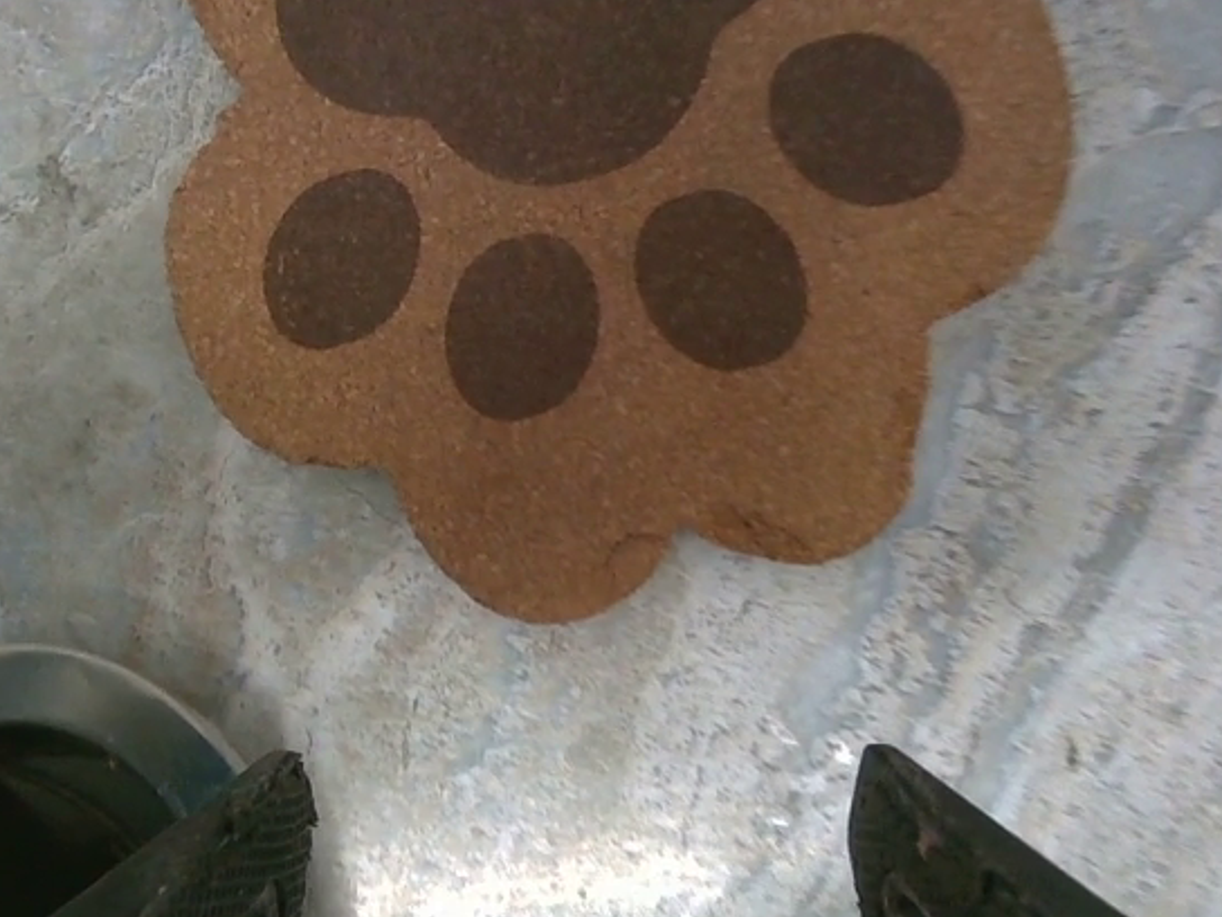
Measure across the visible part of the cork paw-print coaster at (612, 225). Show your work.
Actual size ~ 11.3 cm
Edges: (169, 278), (1009, 278)
Size in the image = 1009 - 169 = 840 px
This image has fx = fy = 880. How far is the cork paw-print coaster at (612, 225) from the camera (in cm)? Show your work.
Depth = focal length * actual size / size in the image = 880 * 11.3 / 840 = 11.8 cm
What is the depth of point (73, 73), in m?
0.12
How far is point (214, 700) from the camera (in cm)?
13.4
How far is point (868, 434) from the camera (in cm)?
11.7
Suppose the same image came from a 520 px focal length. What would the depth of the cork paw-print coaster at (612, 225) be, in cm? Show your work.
Depth = focal length * actual size / size in the image = 520 * 11.3 / 840 = 7.0 cm
